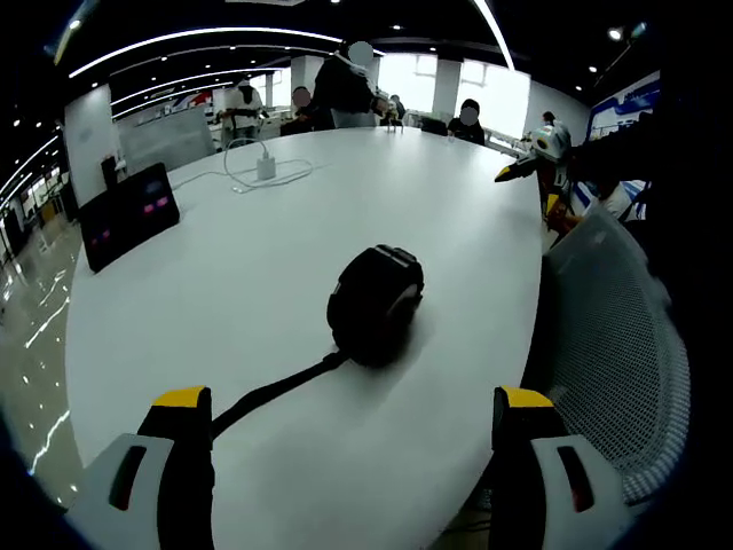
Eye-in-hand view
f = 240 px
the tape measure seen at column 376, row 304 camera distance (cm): 16.2
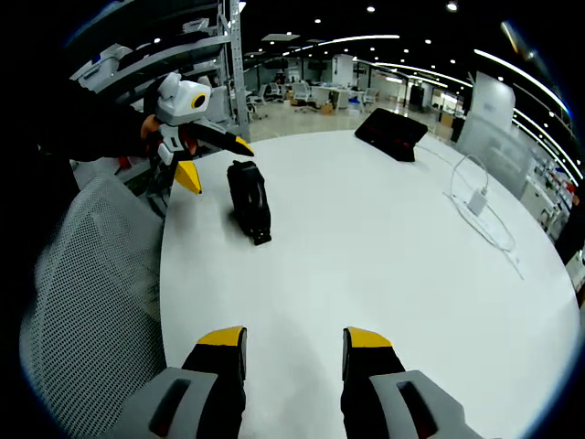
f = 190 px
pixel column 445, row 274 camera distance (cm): 19.7
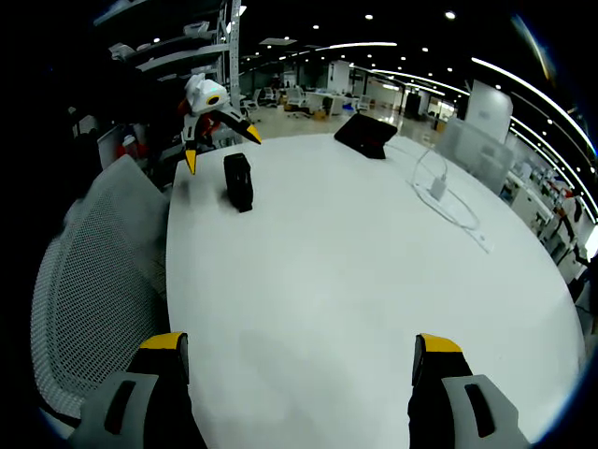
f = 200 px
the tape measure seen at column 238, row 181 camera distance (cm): 33.8
